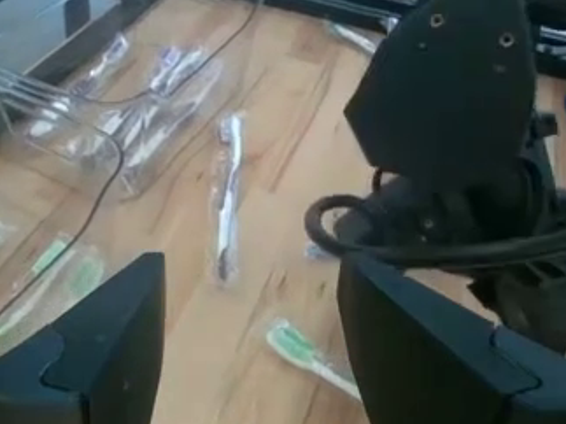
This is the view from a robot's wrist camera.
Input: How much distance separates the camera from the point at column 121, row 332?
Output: around 6.9 centimeters
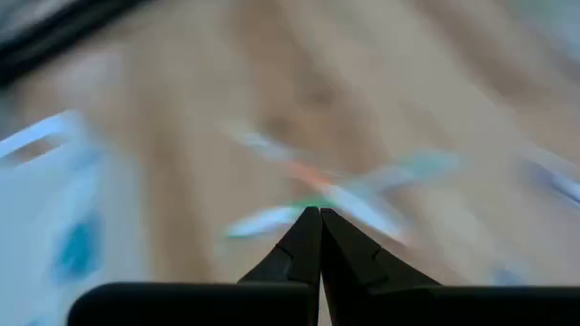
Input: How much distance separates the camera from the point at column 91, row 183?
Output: around 32.8 centimeters
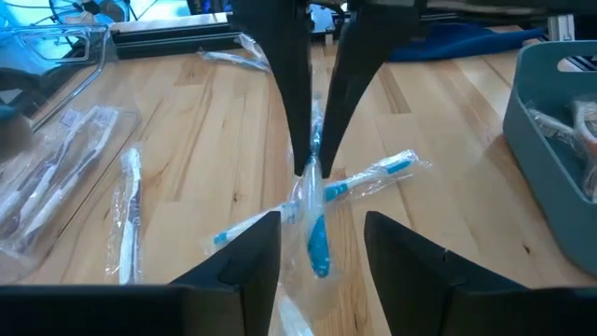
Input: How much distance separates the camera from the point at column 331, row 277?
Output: around 21.4 centimeters
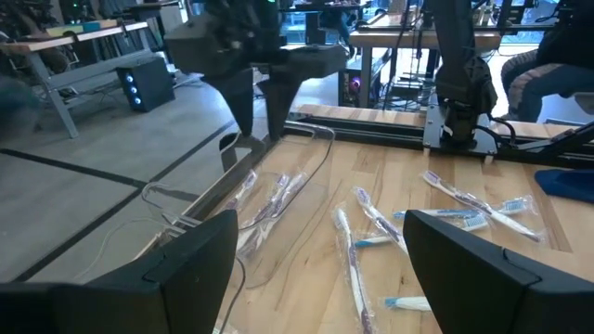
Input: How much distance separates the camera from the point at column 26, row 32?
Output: around 283.2 centimeters
